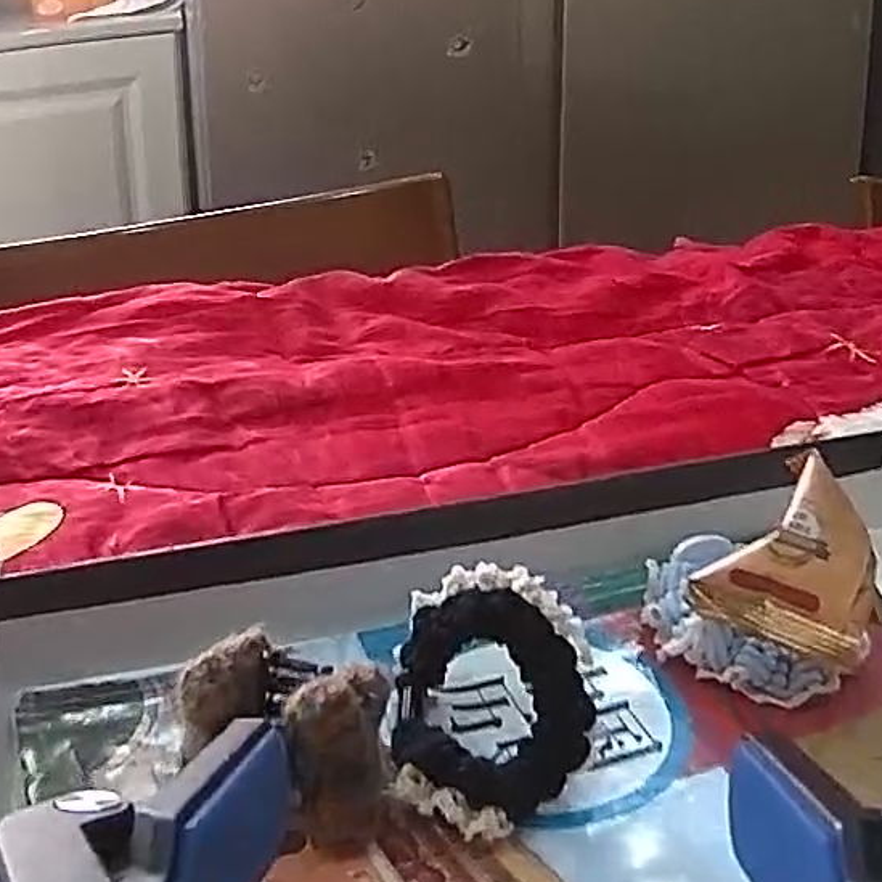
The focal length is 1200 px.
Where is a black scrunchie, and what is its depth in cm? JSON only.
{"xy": [511, 783], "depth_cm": 28.8}
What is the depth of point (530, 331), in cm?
59.6
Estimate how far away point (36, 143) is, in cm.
164.1
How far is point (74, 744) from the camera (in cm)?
30.9
